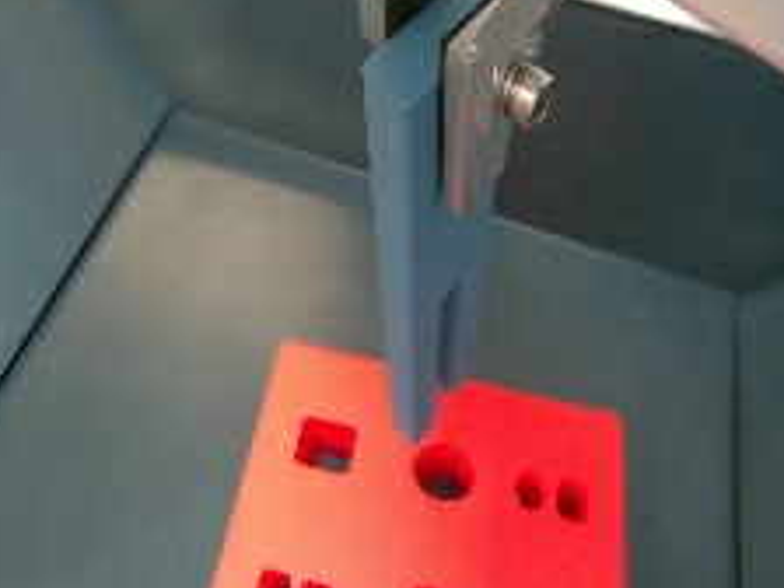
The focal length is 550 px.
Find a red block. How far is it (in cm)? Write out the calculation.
Position in the image: (351, 558)
Endpoints: (232, 525), (621, 525)
Size in pixels = 621 - 232 = 389 px
Physical size ≈ 23.0 cm
Distance from the camera = focal length * physical size / size in pixels = 550 * 23.0 / 389 = 32.5 cm
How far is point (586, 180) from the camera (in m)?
0.437
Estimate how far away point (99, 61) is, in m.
0.489
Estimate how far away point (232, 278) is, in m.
0.457
